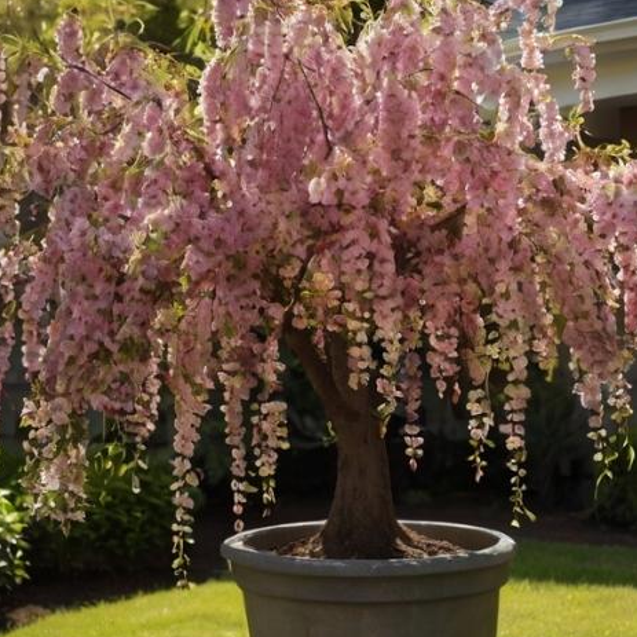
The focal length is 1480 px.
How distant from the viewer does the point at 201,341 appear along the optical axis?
14.9ft

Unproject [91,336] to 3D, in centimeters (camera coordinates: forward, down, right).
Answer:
(444, 5, -68)

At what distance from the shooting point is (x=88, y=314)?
4423mm

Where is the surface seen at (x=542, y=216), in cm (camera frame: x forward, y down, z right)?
(453, -31, 68)

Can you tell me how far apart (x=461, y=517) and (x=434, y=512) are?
1.14ft

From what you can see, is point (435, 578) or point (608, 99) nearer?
point (435, 578)

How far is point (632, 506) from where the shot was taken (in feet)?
32.9

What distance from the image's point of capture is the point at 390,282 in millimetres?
4417

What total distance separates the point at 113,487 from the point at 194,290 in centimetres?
469

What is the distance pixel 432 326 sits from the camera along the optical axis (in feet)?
16.0

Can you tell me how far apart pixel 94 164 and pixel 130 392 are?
30.5 inches

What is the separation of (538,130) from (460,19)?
2.30 feet

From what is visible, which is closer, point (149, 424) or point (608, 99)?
point (149, 424)

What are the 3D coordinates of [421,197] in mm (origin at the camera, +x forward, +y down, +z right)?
(4771, -389, 332)

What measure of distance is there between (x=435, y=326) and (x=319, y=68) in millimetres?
925

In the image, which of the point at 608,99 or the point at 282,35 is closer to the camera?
the point at 282,35

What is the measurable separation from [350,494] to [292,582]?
0.50 metres

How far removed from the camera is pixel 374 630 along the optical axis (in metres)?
4.63

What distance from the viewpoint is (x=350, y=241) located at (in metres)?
4.38

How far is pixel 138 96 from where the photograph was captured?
15.1 ft

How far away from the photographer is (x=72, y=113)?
5.01 metres
